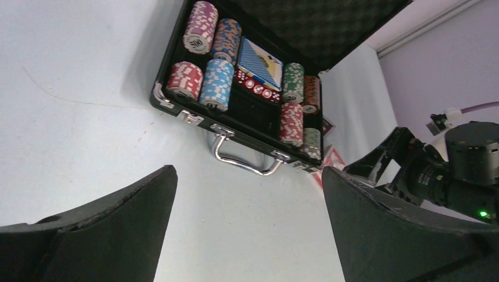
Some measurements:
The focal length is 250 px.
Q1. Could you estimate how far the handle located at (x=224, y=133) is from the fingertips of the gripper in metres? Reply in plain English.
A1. Straight-line range from the fingertips to the handle located at (x=224, y=133): 0.187 m.

